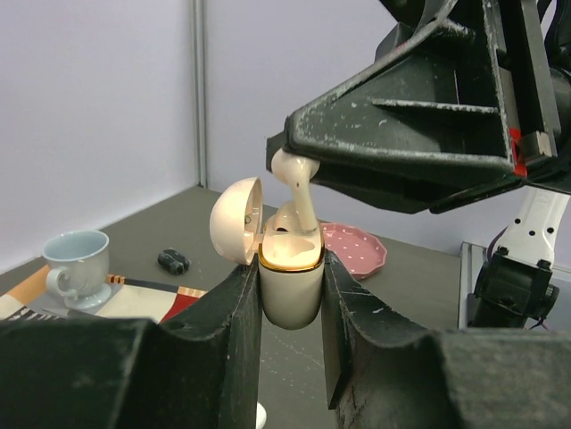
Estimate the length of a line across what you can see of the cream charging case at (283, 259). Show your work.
True size ≈ 5.2 cm
Edges: (228, 187), (319, 306)
Size in pixels = √((319 - 228)² + (306 - 187)²) = 150 px
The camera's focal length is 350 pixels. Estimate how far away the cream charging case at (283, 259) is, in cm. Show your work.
Distance from the camera = focal length · true size / size in pixels = 350 · 5.2 / 150 = 12.1 cm
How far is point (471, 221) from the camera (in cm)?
77.9
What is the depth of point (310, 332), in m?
0.514
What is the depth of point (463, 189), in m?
0.136
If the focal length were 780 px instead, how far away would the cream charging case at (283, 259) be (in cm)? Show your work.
Distance from the camera = focal length · true size / size in pixels = 780 · 5.2 / 150 = 27.0 cm
